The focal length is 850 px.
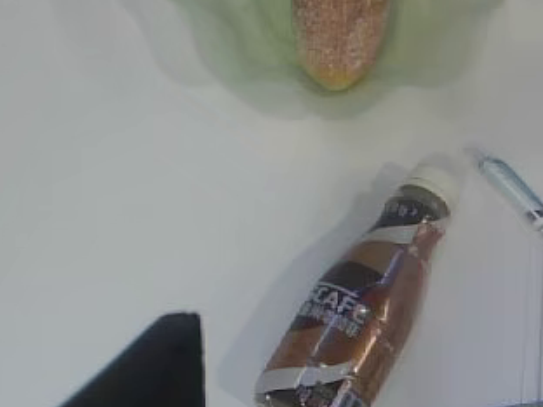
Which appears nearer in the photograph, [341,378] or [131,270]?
[341,378]

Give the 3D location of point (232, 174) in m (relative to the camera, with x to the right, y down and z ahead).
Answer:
(-0.024, -0.018, 0.531)

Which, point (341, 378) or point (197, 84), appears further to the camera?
point (197, 84)

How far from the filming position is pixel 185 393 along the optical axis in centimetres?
11.2

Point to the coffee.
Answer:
(355, 322)

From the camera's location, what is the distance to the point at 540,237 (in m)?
0.52

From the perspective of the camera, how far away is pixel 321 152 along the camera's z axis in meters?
0.54

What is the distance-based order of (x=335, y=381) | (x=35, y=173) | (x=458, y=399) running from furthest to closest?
(x=35, y=173), (x=458, y=399), (x=335, y=381)

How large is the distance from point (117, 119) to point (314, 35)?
0.436 feet

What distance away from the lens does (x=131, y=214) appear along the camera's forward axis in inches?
20.58

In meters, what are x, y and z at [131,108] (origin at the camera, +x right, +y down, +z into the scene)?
(-0.086, -0.059, 0.543)

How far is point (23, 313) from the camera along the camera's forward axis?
505mm

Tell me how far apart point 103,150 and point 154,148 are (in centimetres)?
3.0

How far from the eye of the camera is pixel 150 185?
1.732 feet

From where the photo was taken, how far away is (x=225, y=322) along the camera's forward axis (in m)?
0.50

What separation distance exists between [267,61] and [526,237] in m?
0.20

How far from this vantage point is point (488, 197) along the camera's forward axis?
527mm

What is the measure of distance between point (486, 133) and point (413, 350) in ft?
0.49
